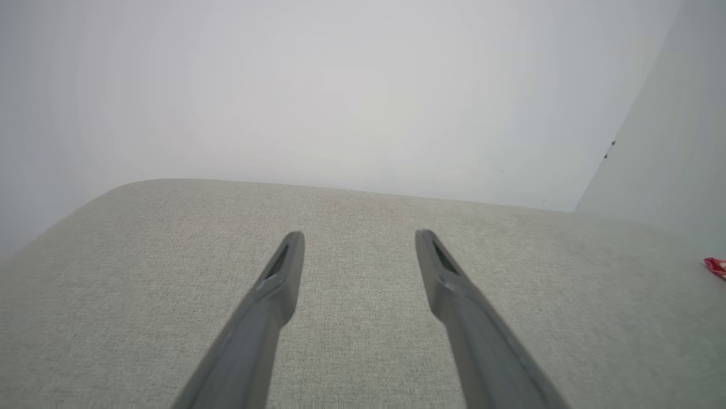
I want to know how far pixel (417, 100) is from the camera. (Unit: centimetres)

Roughly 58.6 centimetres from the viewpoint.

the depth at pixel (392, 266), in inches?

The camera is 12.2 inches from pixel (392, 266).

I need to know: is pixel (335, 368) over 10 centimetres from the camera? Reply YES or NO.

YES

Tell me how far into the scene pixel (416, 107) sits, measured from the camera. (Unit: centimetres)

59.3 centimetres from the camera.

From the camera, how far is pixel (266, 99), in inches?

That's 21.9 inches.

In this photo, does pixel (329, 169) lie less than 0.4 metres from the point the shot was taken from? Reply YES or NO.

NO

